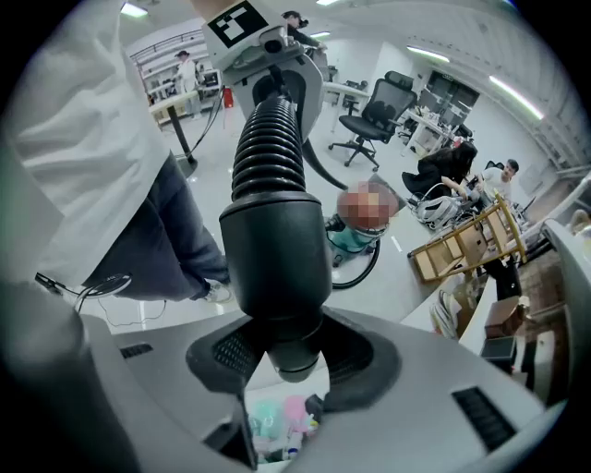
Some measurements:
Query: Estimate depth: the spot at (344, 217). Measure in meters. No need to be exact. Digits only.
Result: 0.64
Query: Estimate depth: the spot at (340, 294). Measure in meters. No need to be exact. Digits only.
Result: 0.80
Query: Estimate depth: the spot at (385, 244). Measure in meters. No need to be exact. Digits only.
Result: 0.99
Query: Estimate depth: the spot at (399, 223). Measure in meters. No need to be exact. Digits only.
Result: 1.10
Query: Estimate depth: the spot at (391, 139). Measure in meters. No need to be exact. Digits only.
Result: 2.21
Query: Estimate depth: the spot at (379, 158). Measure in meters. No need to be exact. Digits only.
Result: 1.64
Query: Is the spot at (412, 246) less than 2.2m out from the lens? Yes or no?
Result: yes
